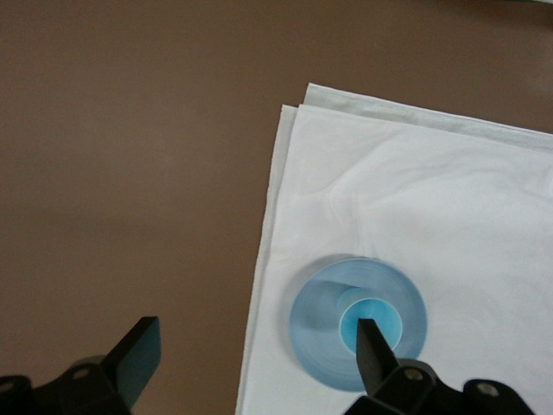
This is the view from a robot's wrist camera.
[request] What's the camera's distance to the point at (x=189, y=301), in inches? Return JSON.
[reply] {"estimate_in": 19.2}
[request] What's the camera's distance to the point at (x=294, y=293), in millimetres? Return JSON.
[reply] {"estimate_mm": 490}
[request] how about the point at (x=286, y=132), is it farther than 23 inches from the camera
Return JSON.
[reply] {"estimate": false}
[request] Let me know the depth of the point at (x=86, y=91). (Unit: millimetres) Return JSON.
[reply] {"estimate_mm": 469}
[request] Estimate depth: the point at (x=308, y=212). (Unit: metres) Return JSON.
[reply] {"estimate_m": 0.477}
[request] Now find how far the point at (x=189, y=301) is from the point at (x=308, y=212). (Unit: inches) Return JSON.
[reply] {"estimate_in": 8.5}
